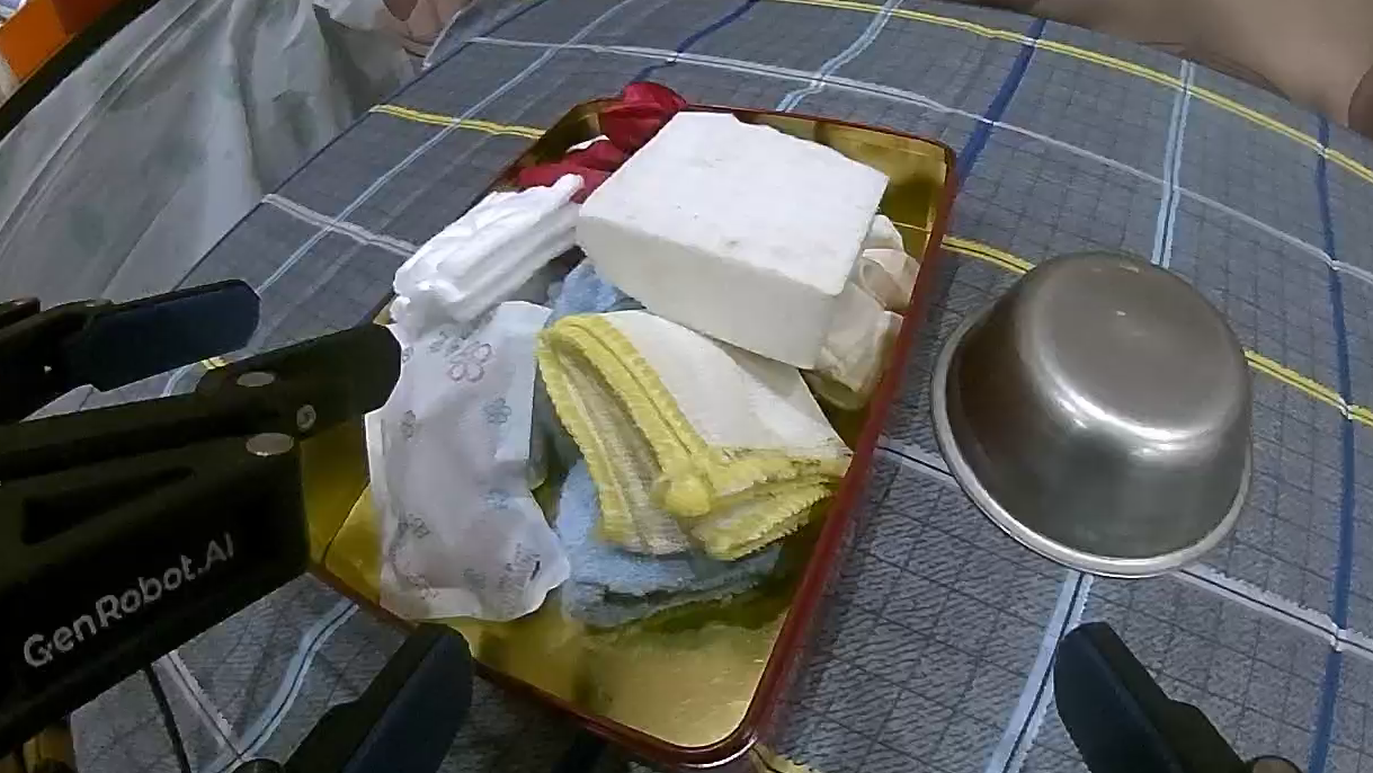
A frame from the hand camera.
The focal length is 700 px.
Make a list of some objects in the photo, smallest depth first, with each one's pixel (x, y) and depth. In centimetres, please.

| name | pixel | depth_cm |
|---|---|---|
| yellow and white cloth | [688, 440] | 15.1 |
| white foam block | [748, 237] | 16.7 |
| blue towel | [607, 585] | 17.6 |
| white plastic packet | [479, 261] | 18.0 |
| white plastic packet | [464, 533] | 18.3 |
| metal bowl | [1098, 411] | 18.7 |
| red plastic bag | [643, 107] | 20.7 |
| red cloth | [642, 109] | 20.8 |

